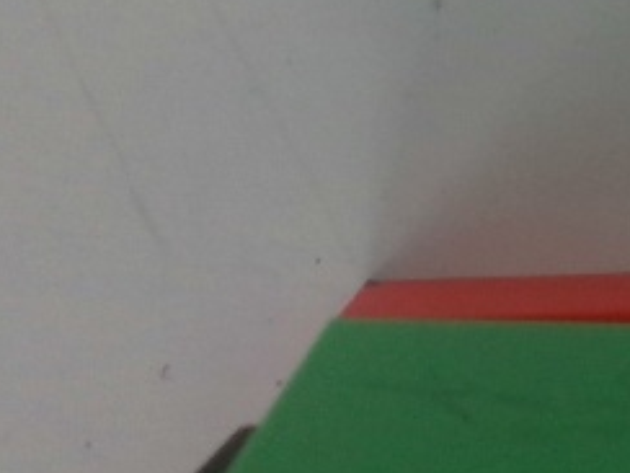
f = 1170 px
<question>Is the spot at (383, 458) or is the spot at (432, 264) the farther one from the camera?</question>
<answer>The spot at (432, 264)</answer>
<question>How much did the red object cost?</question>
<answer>The photo can't show its price.</answer>
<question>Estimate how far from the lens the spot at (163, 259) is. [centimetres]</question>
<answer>Around 19.5 centimetres</answer>
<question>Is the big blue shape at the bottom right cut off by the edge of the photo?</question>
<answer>The big shape at the bottom right is green, not blue, and it is cut off by the edge of the photo.</answer>
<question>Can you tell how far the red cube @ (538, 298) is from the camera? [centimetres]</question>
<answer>Around 18.0 centimetres</answer>
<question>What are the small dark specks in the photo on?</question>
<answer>They are on the pale grey-white surface.</answer>
